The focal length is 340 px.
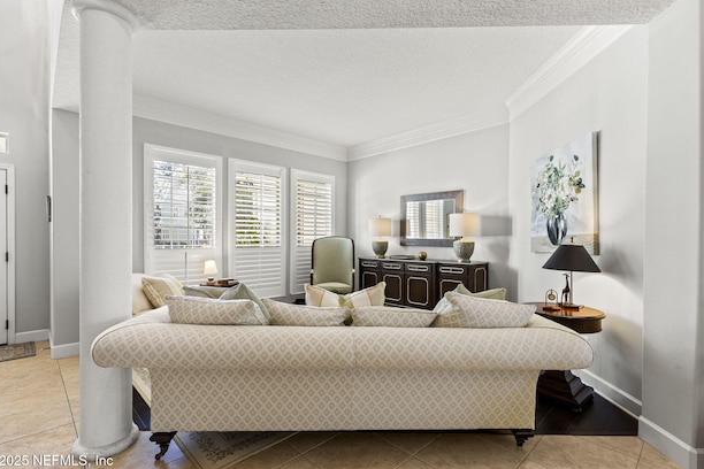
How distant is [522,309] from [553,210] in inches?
69.6

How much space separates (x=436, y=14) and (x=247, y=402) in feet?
8.32

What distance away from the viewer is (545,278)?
3528mm

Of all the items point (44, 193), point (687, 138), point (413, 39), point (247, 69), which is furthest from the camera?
point (44, 193)

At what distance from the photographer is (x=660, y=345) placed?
2.00 meters

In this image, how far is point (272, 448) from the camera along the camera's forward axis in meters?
2.01

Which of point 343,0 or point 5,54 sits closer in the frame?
point 343,0

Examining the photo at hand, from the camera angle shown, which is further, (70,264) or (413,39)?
(70,264)

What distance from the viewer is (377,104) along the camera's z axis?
4344 mm

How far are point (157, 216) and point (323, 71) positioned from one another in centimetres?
271

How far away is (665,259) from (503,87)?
2657mm

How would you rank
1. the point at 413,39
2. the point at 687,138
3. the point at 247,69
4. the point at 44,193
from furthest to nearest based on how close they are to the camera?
the point at 44,193, the point at 247,69, the point at 413,39, the point at 687,138

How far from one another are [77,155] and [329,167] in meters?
3.67

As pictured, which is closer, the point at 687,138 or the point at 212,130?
the point at 687,138

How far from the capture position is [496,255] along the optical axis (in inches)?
180

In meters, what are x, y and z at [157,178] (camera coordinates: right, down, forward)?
(-2.46, -0.70, 4.29)

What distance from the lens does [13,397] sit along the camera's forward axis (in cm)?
269

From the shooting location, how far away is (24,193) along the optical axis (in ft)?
13.3

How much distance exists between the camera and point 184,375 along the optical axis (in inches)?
73.7

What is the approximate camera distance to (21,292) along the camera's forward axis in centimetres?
404

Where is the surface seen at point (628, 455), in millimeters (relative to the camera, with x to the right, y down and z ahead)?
(1619, 1296, 1960)

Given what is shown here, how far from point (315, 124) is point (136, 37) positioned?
8.47 feet

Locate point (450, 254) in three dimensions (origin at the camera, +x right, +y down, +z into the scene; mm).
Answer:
(1471, 301, 5054)
